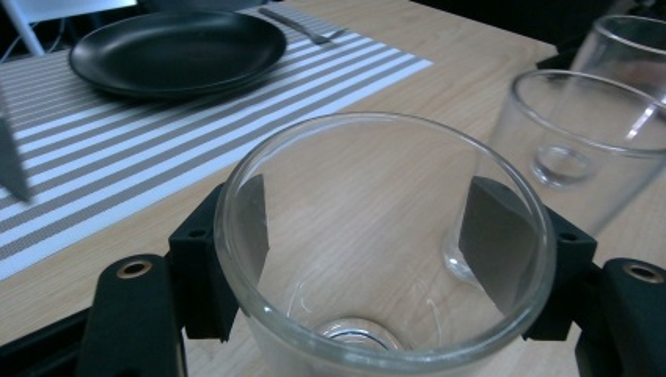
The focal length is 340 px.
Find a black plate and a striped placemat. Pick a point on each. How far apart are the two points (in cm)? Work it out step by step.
Black plate: pixel (200, 52), depth ~ 38.5 cm
Striped placemat: pixel (117, 151), depth ~ 26.6 cm
Gap across the image ~ 12.7 cm
Depth gap = 38.5 - 26.6 = 11.9 cm
Total distance = sqrt(gap across the image**2 + depth gap**2) = sqrt(12.7**2 + 11.9**2) = 17.4 cm
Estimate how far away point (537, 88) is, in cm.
15.6
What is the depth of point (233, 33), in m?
0.41
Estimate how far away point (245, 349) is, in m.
0.17
